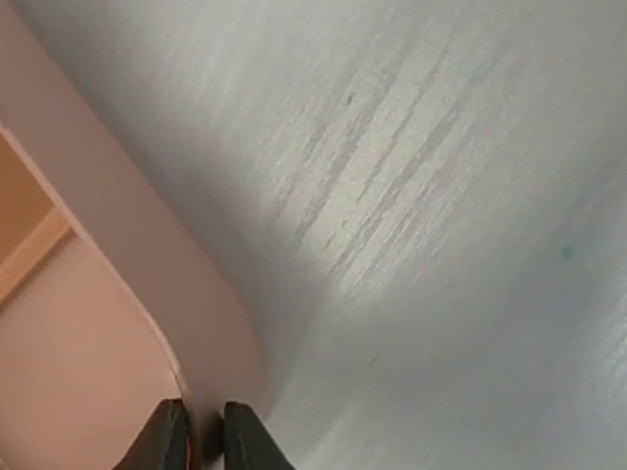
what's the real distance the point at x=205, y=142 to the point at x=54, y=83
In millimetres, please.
35 mm
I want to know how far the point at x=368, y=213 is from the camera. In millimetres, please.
165 mm
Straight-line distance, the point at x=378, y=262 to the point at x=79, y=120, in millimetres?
70 mm
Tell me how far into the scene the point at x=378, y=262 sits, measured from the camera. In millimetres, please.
165 mm
